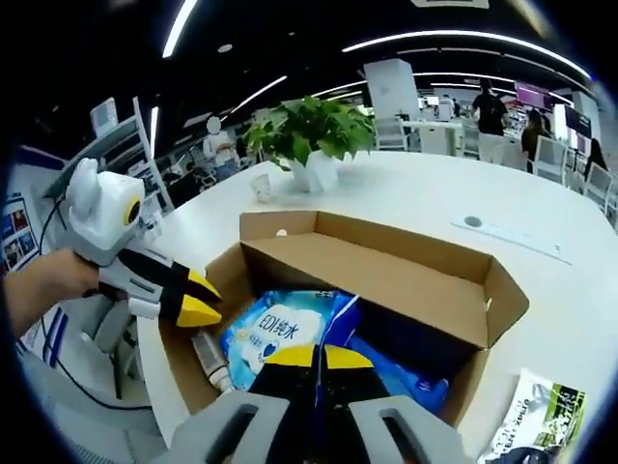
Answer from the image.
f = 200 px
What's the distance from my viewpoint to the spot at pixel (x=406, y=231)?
0.26 meters.
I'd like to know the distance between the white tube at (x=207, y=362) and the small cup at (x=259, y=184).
0.58 meters.
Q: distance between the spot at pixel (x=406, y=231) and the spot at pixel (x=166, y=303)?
0.29 meters.
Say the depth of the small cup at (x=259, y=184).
0.64 meters.
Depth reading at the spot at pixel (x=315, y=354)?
0.10 meters.
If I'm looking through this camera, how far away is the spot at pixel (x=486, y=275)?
0.19 meters.
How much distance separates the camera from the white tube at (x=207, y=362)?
0.18 meters.
